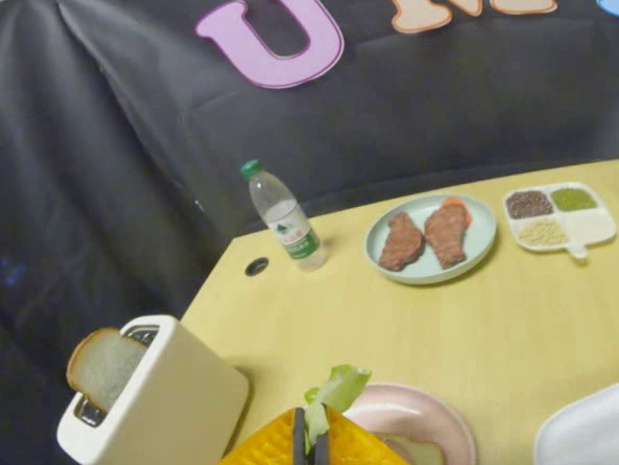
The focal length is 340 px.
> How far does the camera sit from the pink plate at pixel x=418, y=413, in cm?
28.0 centimetres
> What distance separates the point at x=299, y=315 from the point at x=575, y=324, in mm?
393 millimetres
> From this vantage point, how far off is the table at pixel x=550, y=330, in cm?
30.3 centimetres
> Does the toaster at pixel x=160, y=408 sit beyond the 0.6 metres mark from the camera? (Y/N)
N
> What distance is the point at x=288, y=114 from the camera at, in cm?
73.5 centimetres
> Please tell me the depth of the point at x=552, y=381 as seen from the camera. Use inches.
9.9 inches
